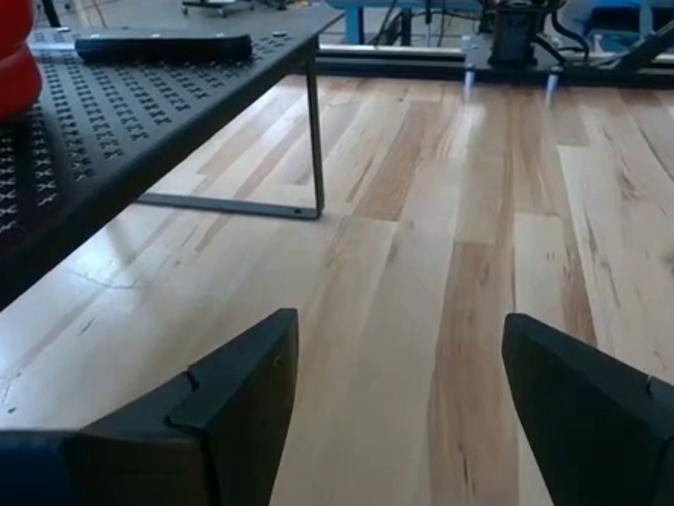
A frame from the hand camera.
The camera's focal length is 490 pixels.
depth excess of pixel <570, 181> over the thin leg located at <314, 140> - 58 millimeters
depth excess of pixel <65, 8> over pixel <270, 288> - 3503 millimeters
depth excess of pixel <234, 144> over pixel <464, 226> - 156 millimeters
lens-to-pixel <361, 302> distance - 316 millimeters
pixel <78, 273> depth value - 362 millimeters
